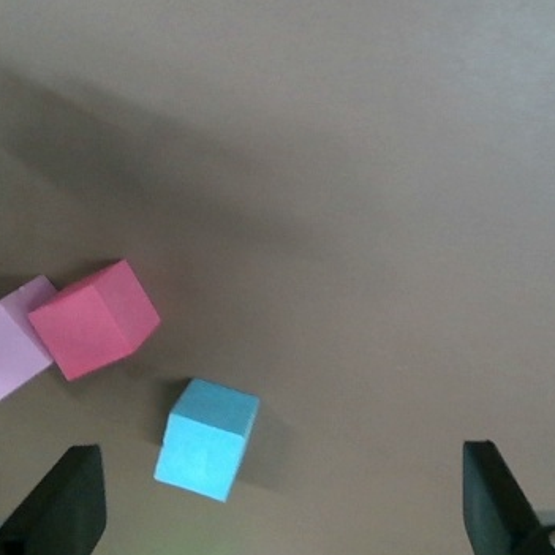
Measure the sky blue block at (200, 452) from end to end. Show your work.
Physical span ~ 8.3 cm
Opposite edges: (188, 491), (222, 386)
Apparent span = sqrt((222 - 188)**2 + (491 - 386)**2) = 110 px
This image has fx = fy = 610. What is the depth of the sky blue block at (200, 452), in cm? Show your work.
Distance from the camera = focal length * physical span / apparent span = 610 * 8.3 / 110 = 46.0 cm
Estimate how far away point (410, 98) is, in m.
0.44
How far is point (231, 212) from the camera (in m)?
0.47
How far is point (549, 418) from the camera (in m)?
0.49
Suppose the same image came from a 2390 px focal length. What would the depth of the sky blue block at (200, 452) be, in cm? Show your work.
Distance from the camera = focal length * physical span / apparent span = 2390 * 8.3 / 110 = 180.3 cm
